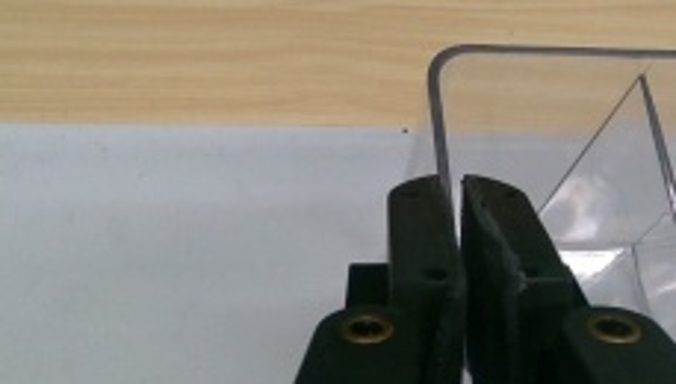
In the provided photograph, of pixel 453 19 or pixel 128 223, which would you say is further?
pixel 453 19

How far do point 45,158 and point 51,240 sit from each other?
0.031 m

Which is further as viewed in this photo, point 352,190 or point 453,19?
point 453,19

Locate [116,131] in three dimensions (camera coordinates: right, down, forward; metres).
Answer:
(-0.075, -0.020, 0.230)

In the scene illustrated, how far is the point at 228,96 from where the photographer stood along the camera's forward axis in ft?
0.856

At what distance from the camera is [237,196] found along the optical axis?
218 millimetres

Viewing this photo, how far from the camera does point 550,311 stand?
7.9 cm

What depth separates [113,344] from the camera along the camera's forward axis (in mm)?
194

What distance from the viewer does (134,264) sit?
20.6cm

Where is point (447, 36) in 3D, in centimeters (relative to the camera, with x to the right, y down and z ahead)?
(4.8, -6.7, 27.8)

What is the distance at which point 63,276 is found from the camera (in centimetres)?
20.4

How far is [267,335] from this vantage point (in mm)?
195

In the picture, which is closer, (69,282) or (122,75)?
(69,282)

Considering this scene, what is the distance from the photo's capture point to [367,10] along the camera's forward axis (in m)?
0.285

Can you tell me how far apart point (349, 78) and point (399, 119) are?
0.092 feet

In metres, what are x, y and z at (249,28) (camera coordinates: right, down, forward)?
(-0.036, -0.068, 0.278)

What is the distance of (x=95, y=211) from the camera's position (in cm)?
21.5

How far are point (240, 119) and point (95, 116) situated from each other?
0.054 metres

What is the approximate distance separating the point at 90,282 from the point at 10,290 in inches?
0.89

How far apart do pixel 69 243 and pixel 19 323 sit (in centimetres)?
2.8

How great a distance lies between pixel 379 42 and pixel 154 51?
0.091m
